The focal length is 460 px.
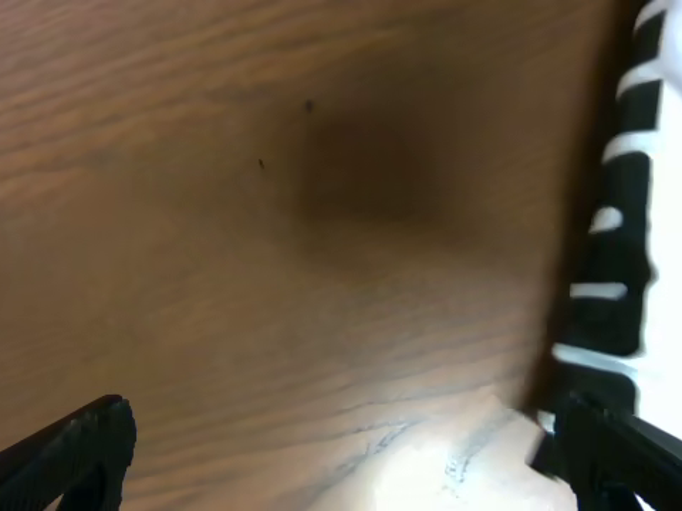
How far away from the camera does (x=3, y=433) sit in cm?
25.4

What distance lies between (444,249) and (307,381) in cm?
9.2

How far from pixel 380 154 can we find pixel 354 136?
16 millimetres

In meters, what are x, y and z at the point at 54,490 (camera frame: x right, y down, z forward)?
(-0.045, 0.037, 0.072)

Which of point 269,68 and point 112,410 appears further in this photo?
point 269,68

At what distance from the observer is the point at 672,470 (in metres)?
0.063

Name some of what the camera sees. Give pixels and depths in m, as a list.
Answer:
- clothes [613,270]: 0.196 m

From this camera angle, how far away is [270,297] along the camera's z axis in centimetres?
23.2

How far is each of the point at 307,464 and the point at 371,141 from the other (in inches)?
6.36

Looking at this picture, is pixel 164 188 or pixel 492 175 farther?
pixel 164 188

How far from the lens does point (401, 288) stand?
8.69 inches

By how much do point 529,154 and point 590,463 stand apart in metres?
0.162

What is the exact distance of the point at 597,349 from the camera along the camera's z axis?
199mm

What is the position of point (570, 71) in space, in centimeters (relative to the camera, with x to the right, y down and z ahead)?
(10.7, -8.6, 21.3)

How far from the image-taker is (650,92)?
0.633ft

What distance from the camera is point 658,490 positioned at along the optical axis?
0.066 meters

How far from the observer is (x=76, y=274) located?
25.1 cm

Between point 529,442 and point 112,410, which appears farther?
point 529,442
